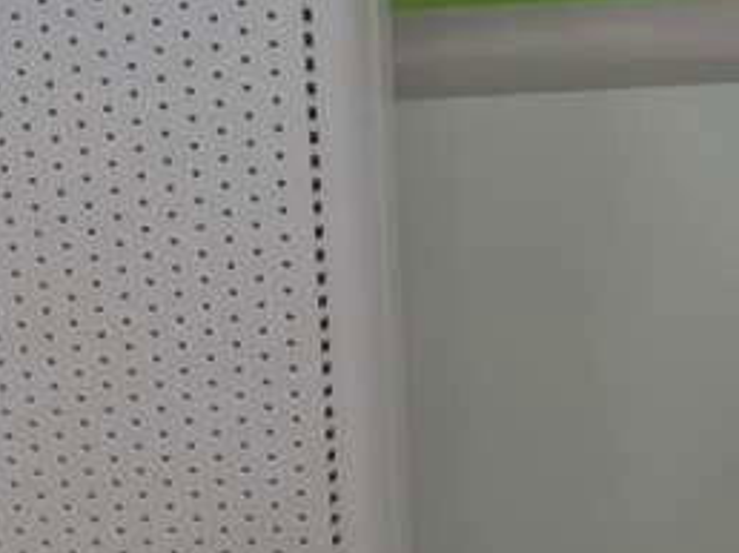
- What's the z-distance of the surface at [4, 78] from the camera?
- 68.1 cm
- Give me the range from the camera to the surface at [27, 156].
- 68.6 cm
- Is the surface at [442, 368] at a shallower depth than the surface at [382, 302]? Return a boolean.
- False
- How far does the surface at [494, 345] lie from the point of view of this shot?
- 114.8 cm
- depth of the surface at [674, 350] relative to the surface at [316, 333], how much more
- 44.5 cm
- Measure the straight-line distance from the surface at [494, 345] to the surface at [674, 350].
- 18.1 cm
